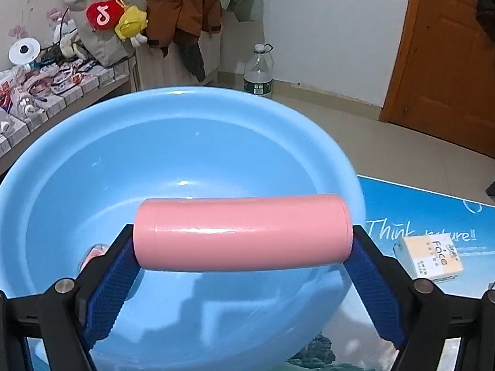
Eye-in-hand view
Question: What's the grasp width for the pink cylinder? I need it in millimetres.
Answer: 29 millimeters

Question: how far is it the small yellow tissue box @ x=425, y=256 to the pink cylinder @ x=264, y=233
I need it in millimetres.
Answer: 196 millimeters

